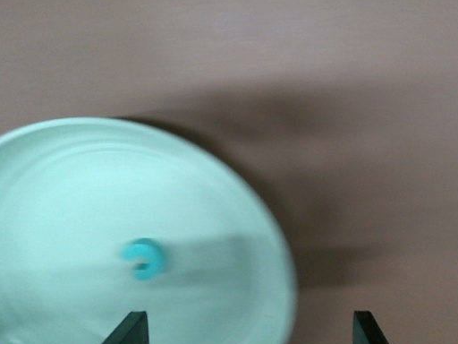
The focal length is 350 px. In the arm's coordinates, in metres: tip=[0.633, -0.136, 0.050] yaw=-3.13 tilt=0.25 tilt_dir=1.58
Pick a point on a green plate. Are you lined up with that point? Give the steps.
Green plate: pixel (114, 219)
Spot straight below the gripper: (255, 271)
Gap right in the picture: about -0.081 m
Gap up in the picture: about 0.031 m
Picture right, in the arm's axes = (cos(yaw), sin(yaw)) = (cos(-3.13), sin(-3.13)) = (-1.000, -0.012)
Picture up, in the arm's axes = (-sin(yaw), cos(yaw)) = (0.012, -1.000)
Move = gap right * picture right + gap up * picture up = -0.081 * (-1.000, -0.012) + 0.031 * (0.012, -1.000) = (0.081, -0.030) m
Target = tip + move = (0.633, -0.136) + (0.081, -0.030) = (0.714, -0.166) m
Distance to move = sqrt(0.081^2 + (-0.030)^2) = 0.086 m
Lined up (within 0.02 m)? 0.086 >= 0.02, so no
